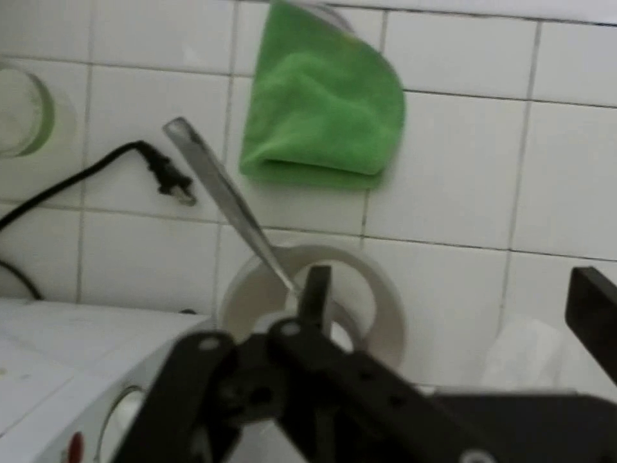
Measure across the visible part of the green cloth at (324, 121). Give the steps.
Physical size: about 11.3 cm
Edge pixels: (313, 185), (341, 30)
Size in pixels = sqrt((341 - 313)^2 + (185 - 30)^2) = 158 px
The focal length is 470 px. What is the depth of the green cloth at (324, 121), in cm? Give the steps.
Depth = focal length * physical size / size in pixels = 470 * 11.3 / 158 = 33.6 cm
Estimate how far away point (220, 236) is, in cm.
36.8
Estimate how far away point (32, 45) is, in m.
0.365
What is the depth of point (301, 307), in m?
0.131
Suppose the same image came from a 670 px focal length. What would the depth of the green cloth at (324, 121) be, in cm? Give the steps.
Depth = focal length * physical size / size in pixels = 670 * 11.3 / 158 = 47.9 cm
